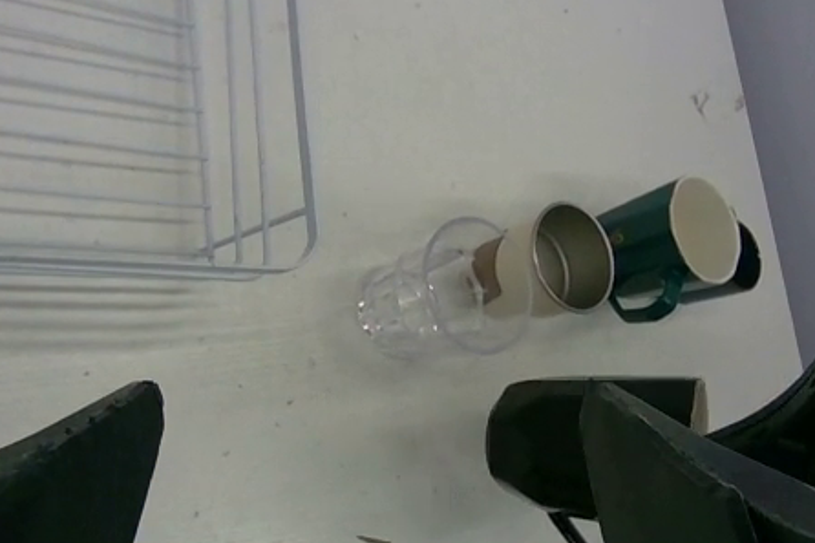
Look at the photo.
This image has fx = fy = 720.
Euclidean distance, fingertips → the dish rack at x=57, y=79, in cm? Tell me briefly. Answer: 34.8 centimeters.
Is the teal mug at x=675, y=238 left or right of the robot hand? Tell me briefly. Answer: Looks like right.
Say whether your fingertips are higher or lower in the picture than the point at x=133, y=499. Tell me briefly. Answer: In the picture, the fingertips appear higher than the point at x=133, y=499.
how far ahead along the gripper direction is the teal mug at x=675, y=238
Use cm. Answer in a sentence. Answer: I'd say 29.4 centimeters.
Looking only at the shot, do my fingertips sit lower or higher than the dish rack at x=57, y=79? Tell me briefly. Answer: The fingertips are lower in the shot.
